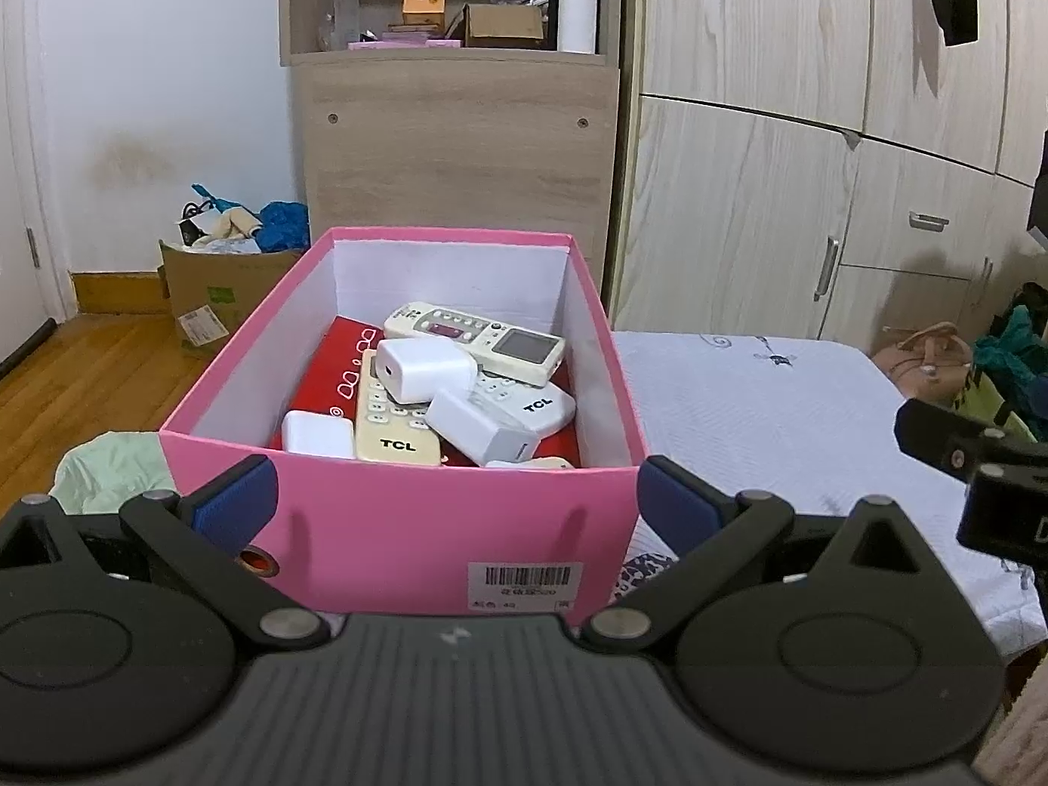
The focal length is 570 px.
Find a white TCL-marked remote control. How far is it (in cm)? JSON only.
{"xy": [510, 351], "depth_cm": 41.3}
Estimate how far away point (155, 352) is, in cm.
115.7
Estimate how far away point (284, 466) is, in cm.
21.6
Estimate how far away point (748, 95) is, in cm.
65.6
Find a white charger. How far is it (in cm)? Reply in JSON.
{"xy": [417, 368], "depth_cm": 36.2}
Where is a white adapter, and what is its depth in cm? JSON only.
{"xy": [308, 433], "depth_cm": 32.1}
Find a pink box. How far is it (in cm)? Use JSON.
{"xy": [359, 535], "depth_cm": 23.3}
